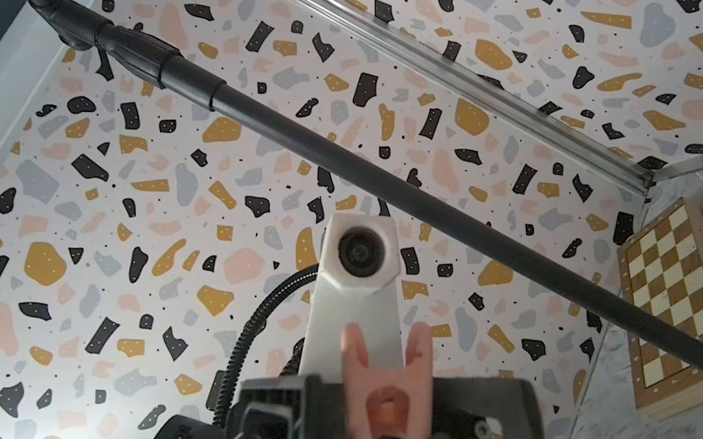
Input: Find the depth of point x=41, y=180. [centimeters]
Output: about 73.0 centimeters
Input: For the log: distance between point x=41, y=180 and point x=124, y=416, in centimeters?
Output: about 35.9 centimeters
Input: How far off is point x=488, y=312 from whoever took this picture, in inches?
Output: about 28.2 inches
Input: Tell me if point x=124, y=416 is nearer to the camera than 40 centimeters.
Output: no
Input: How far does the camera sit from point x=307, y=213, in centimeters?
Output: about 73.1 centimeters
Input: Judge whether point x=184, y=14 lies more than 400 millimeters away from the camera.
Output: yes
